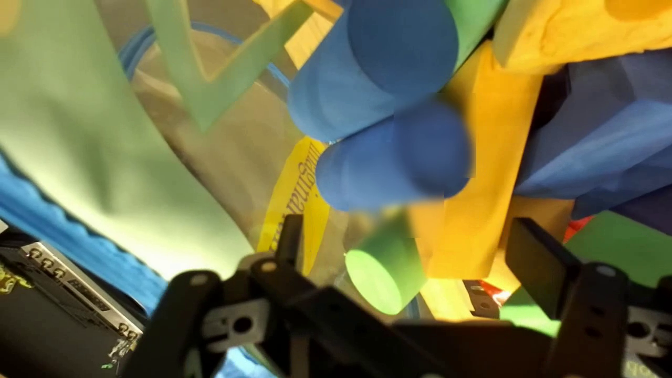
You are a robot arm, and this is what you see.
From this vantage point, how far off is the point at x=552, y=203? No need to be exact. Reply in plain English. From where the picture was taken, the point at x=552, y=203 is about 7 in away.
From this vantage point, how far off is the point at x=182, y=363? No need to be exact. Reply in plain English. From where the picture was taken, the point at x=182, y=363 is about 3 in away.
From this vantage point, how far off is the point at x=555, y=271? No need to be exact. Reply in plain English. From where the picture was taken, the point at x=555, y=271 is about 5 in away.
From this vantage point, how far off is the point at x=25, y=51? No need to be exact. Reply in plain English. From where the picture was taken, the point at x=25, y=51 is about 5 in away.
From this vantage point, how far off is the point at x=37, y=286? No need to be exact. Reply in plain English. From where the picture was taken, the point at x=37, y=286 is about 88 in away.
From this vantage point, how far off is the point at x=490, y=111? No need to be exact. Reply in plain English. From where the picture was taken, the point at x=490, y=111 is about 6 in away.
